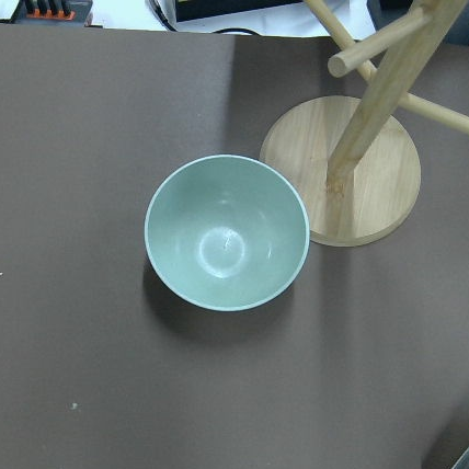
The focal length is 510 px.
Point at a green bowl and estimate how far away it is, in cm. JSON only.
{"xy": [227, 221], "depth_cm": 46.3}
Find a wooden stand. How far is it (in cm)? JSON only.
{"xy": [349, 158], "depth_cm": 43.4}
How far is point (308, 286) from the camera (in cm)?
46.0
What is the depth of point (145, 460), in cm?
42.4
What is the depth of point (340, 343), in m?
0.45
